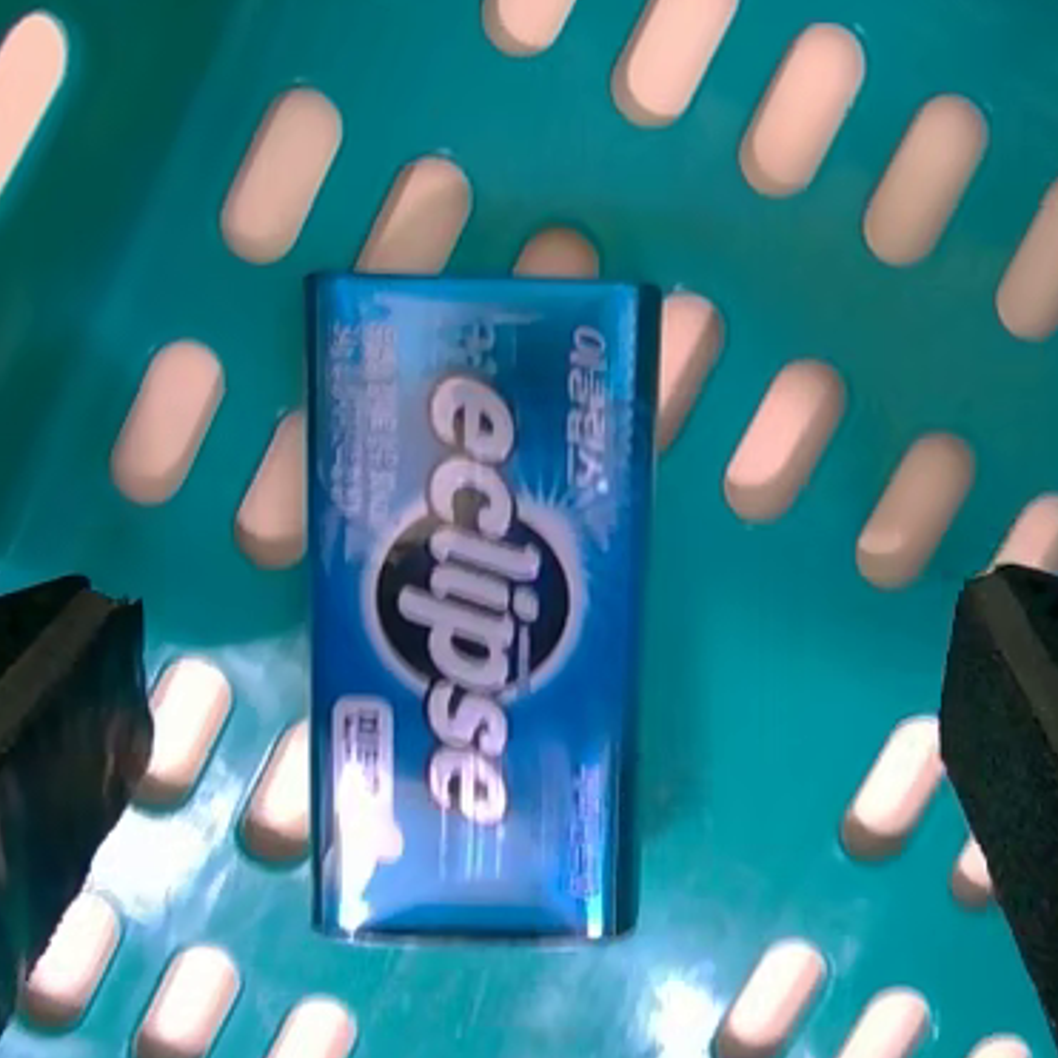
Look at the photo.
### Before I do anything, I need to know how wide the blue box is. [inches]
1.5

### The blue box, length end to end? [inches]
3.1

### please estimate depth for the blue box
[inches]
5.0

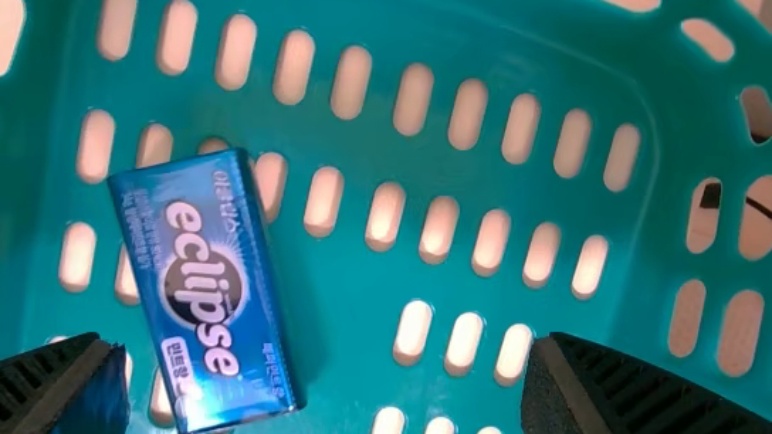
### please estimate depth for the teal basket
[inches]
7.0

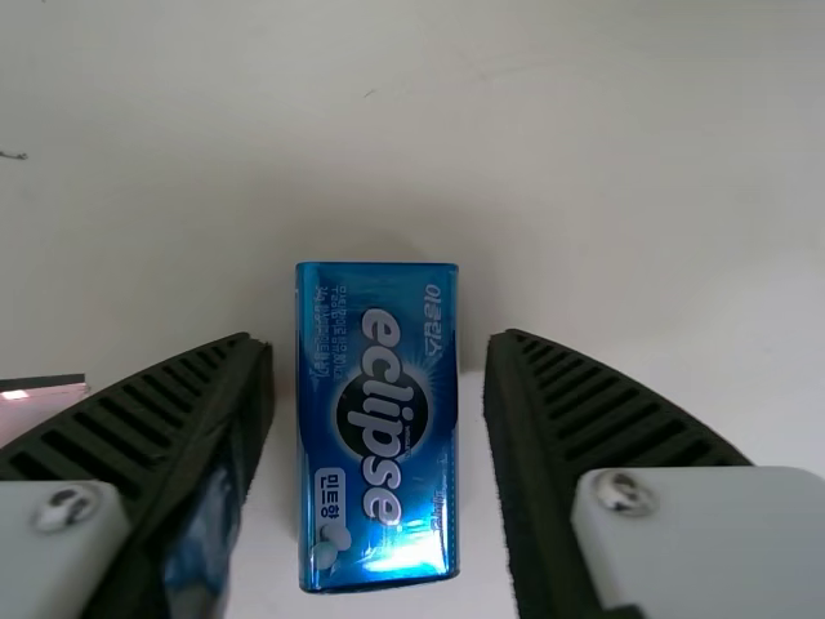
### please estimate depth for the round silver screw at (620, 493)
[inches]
2.6

